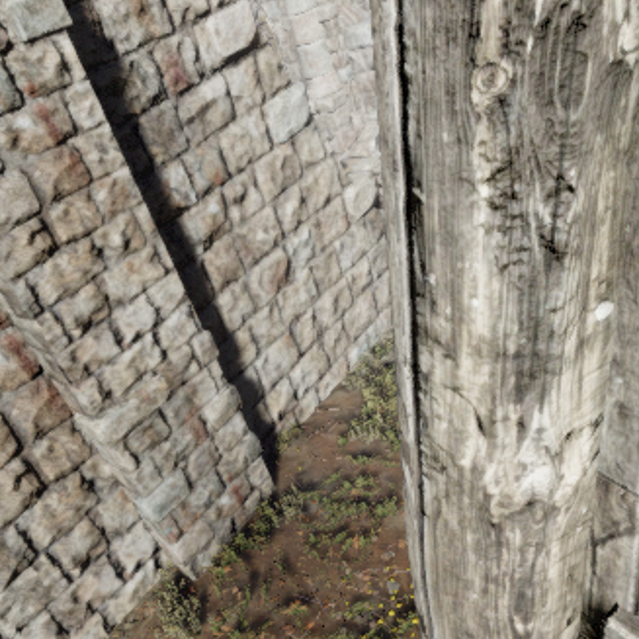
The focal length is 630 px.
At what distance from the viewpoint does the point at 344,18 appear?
523 inches

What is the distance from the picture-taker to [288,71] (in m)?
15.0

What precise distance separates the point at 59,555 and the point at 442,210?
17.5 feet

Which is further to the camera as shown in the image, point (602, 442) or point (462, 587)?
point (462, 587)

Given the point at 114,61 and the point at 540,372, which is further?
the point at 114,61

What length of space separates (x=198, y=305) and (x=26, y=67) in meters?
2.69

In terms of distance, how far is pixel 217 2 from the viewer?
18.6 feet

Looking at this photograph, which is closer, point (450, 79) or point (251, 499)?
point (450, 79)

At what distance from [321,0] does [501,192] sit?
44.6ft

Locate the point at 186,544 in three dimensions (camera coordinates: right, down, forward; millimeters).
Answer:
(-1292, 2153, 5902)

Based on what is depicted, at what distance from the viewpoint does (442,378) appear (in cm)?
146

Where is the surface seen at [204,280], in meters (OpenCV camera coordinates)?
(-1.16, -0.39, 6.08)

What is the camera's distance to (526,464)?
1.49 m

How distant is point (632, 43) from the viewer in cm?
107

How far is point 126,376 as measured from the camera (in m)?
5.07

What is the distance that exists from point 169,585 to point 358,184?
4.96 meters

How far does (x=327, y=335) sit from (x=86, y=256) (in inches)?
147

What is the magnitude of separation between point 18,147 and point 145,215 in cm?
114

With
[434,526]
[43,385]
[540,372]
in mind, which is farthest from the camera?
[43,385]

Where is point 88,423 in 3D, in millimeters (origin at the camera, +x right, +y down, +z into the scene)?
(-1900, 848, 4957)

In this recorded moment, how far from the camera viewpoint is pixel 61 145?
14.1ft

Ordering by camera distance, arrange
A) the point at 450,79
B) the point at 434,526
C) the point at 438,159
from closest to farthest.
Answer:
the point at 450,79 < the point at 438,159 < the point at 434,526

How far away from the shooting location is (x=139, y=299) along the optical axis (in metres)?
5.05
